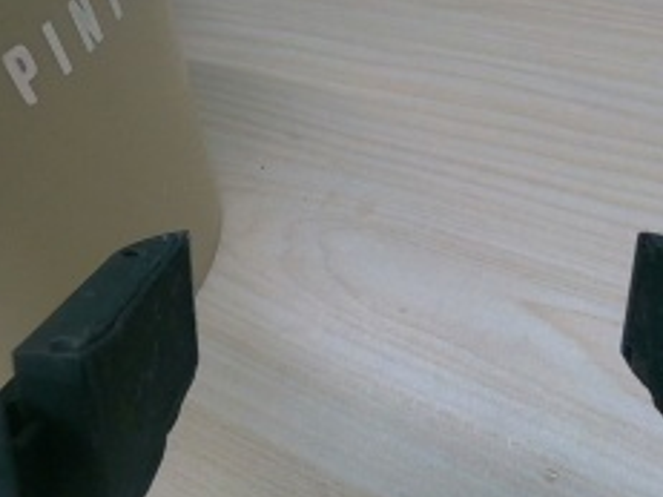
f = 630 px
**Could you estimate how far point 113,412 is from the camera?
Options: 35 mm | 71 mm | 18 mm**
71 mm

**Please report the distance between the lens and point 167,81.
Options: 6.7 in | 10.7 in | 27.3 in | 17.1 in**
6.7 in

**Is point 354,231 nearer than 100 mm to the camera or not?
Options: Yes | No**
No

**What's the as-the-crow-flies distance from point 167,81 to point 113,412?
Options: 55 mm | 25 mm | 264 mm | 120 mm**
120 mm

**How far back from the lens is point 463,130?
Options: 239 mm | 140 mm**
239 mm

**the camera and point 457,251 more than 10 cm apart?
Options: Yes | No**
Yes

